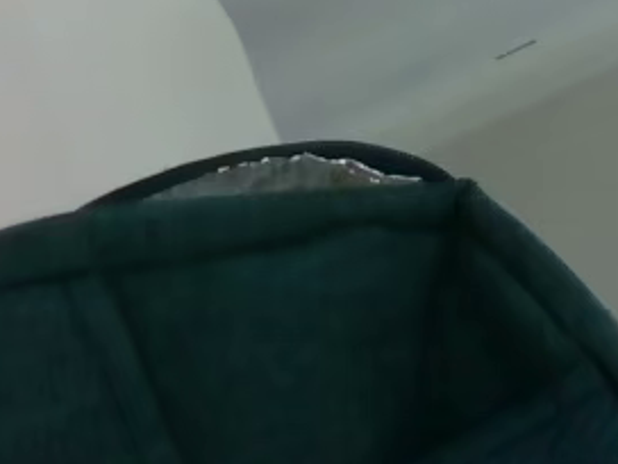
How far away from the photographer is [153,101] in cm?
67.6

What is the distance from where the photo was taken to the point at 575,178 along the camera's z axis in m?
1.40

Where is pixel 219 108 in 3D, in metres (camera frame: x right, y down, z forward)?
(-0.050, -0.069, 0.769)

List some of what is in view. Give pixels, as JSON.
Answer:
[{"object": "bag", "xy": [216, 446]}]

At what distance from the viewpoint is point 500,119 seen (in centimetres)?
141.5

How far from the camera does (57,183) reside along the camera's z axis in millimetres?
546

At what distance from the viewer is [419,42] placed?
1073 millimetres

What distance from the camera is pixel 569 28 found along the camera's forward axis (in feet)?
3.92

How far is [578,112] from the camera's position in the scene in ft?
4.58

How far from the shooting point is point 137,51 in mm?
679
